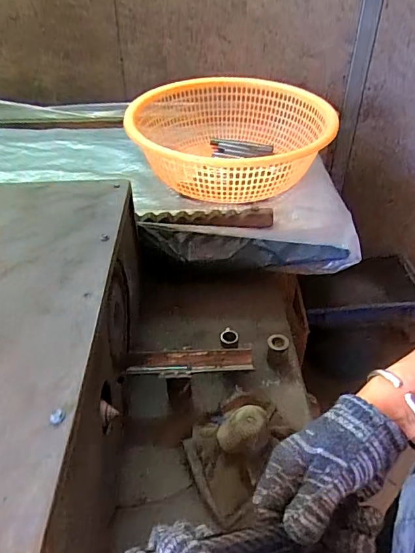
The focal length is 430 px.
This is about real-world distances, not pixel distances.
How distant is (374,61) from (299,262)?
693 mm

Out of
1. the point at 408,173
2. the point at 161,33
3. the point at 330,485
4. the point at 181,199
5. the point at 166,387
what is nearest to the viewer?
the point at 330,485

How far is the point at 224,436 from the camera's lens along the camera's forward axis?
51.7cm

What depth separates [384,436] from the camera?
0.33 metres

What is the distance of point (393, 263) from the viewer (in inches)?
59.62

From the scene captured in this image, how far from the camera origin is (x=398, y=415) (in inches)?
13.58

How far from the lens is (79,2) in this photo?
827 mm

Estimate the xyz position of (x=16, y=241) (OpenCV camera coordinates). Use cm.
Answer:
(-24.2, -4.4, 54.8)

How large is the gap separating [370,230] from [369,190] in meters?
0.15

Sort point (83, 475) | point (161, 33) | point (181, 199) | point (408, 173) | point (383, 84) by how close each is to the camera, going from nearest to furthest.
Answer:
point (83, 475) → point (181, 199) → point (161, 33) → point (383, 84) → point (408, 173)

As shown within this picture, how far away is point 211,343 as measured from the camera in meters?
0.71

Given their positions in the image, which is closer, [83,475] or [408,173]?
[83,475]

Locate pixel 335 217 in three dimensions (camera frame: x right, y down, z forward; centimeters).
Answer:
(22.9, -10.6, 77.5)

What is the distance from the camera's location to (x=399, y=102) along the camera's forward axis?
3.921 feet

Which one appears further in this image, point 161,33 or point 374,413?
point 161,33

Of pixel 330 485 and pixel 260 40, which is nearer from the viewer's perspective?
pixel 330 485

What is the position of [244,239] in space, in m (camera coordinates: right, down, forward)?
(0.064, -0.066, 0.755)

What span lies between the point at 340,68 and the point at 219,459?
100.3 cm

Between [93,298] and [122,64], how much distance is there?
2.701ft

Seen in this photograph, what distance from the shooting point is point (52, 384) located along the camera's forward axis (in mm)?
392

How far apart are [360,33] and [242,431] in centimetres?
102.3

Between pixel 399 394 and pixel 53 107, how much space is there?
1088 millimetres

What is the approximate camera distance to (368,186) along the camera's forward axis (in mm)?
1339
